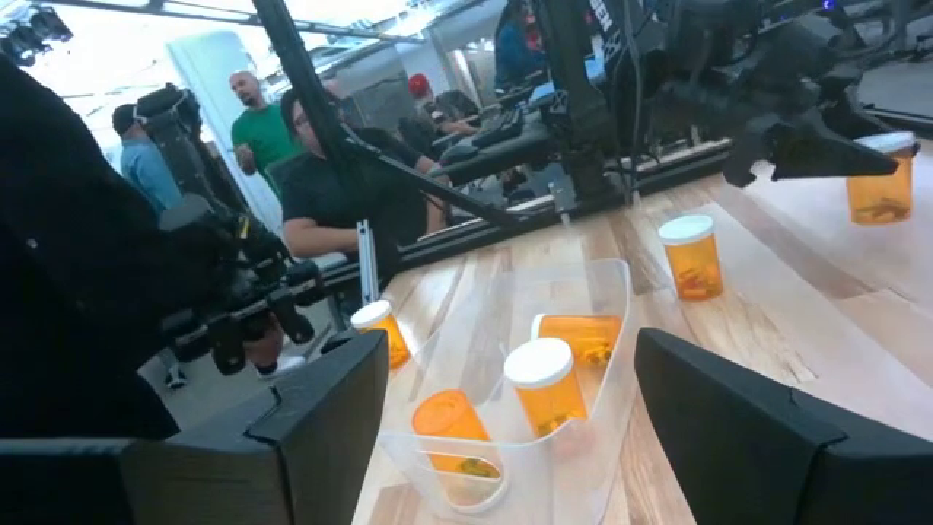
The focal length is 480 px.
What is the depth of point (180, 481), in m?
0.042
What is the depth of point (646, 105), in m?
0.459
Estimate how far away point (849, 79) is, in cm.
38.4
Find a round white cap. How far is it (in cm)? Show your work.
Location: (373, 312)
Endpoints: (353, 325), (388, 303)
Size in pixels = sqrt((388 - 353)^2 + (325 - 303)^2) = 41 px
Actual size ≈ 4.4 cm
Depth = focal length * actual size / size in pixels = 480 * 4.4 / 41 = 51.5 cm
